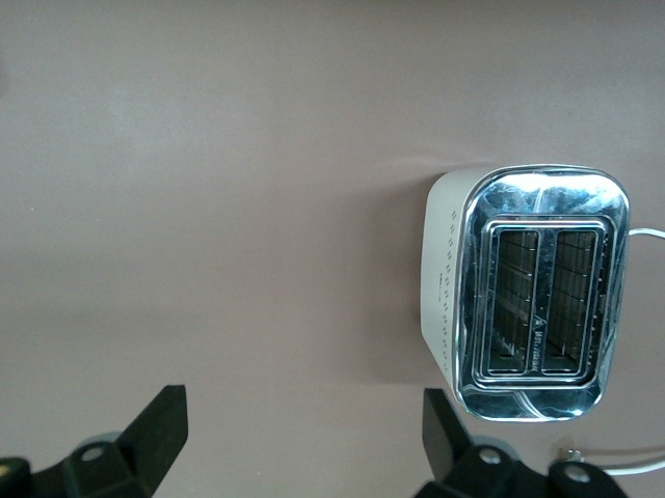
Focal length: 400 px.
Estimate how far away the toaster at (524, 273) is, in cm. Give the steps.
Real span ≈ 24.0 cm
Edge pixels: (524, 166), (524, 420)
Span in the image = 420 − 166 = 254 px
Distance from the camera = focal length × real span ÷ span in the image = 400 × 24.0 ÷ 254 = 37.8 cm
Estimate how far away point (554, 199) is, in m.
0.348
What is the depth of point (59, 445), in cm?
59.4
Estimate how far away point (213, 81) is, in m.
0.501
